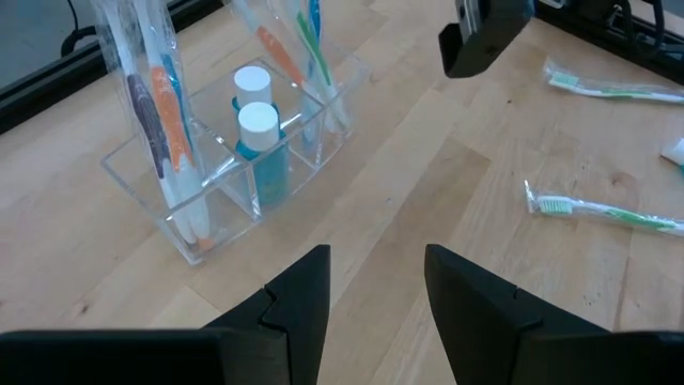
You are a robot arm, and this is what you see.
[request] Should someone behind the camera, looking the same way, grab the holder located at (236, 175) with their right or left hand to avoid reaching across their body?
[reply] left
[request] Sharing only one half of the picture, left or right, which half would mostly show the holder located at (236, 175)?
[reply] left
